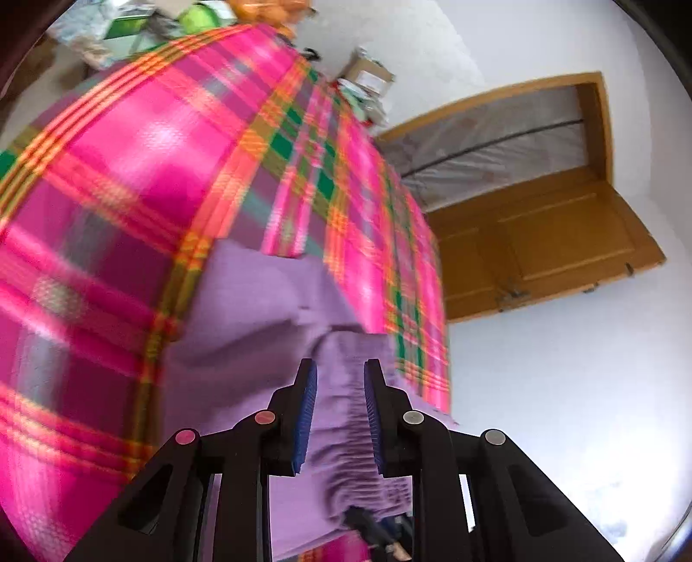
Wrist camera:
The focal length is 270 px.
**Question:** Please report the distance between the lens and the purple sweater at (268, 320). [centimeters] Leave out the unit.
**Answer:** 17.3

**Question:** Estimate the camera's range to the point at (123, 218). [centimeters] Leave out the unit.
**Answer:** 11.4

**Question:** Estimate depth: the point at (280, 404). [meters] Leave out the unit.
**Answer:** 0.087

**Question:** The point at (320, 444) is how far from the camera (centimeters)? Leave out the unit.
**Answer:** 18.5

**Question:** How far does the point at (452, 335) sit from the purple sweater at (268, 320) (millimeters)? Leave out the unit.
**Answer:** 1583

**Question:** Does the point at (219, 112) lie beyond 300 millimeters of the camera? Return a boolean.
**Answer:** False

